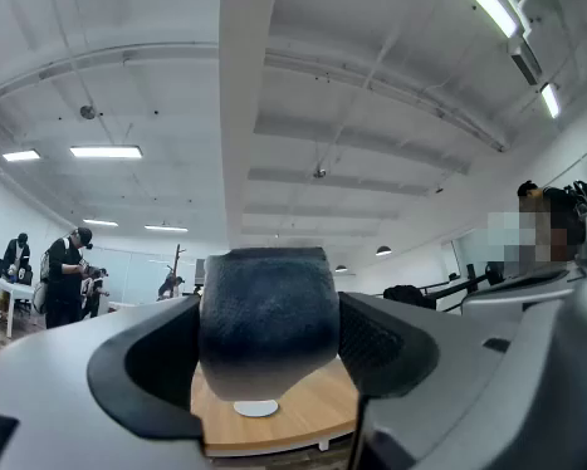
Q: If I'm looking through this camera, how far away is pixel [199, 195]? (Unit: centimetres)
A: Approx. 444.7 centimetres.
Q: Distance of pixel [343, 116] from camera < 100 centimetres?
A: No.
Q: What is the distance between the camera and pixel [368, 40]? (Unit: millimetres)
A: Approx. 1343 millimetres.
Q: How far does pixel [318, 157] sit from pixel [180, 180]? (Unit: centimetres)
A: Approx. 314.2 centimetres.
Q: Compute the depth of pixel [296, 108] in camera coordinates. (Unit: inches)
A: Approx. 95.5 inches.
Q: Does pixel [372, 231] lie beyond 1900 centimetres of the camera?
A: No.
